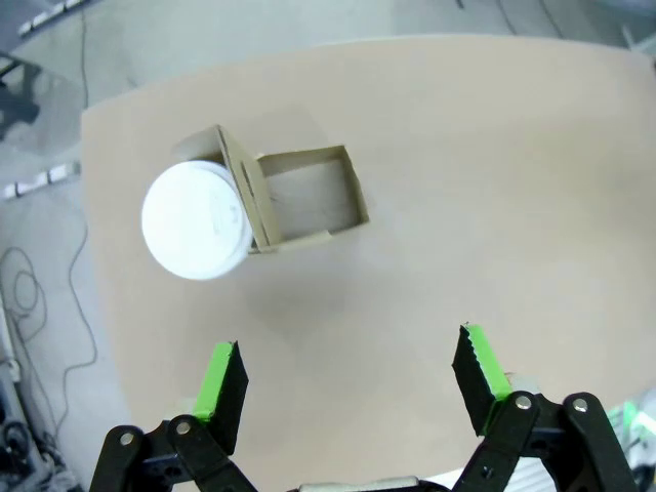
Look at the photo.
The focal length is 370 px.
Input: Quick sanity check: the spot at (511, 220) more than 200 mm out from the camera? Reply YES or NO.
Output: YES
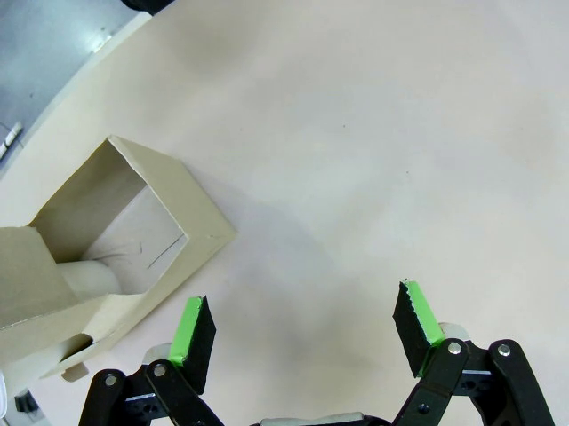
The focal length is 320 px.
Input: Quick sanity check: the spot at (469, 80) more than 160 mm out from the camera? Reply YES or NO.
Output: YES
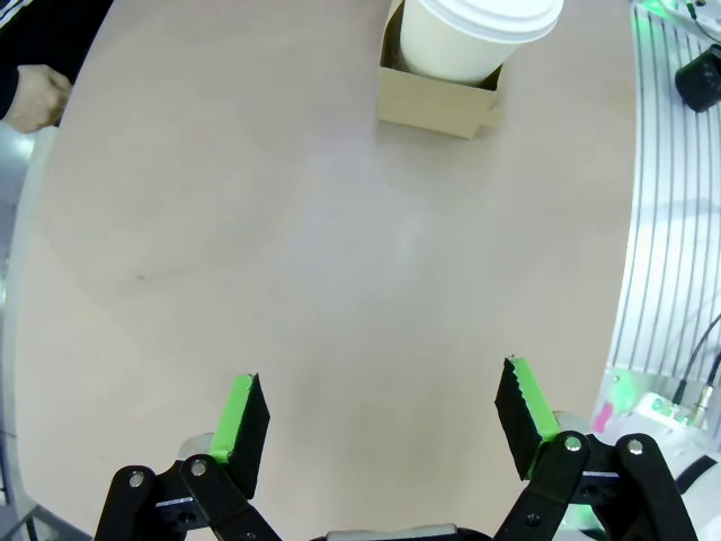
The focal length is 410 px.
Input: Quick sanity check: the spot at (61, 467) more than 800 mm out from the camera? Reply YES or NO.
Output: NO
